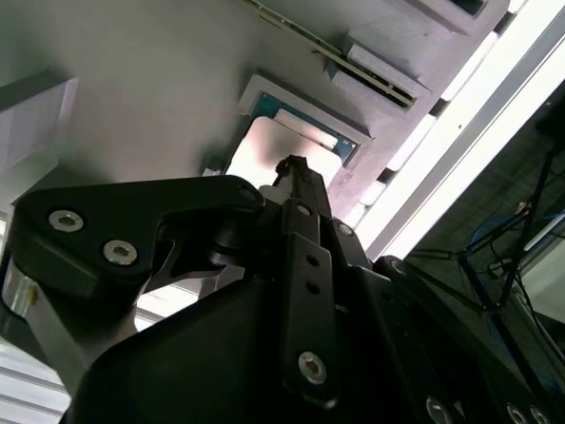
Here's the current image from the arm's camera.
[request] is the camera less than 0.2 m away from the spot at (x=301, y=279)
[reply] Yes
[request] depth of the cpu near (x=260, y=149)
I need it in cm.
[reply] 16.1 cm
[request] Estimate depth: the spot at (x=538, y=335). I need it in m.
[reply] 0.941 m
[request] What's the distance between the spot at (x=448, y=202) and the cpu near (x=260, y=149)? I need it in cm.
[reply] 10.5 cm
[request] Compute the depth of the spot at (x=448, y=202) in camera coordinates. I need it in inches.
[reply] 7.8 in
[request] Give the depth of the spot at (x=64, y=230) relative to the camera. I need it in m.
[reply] 0.072 m
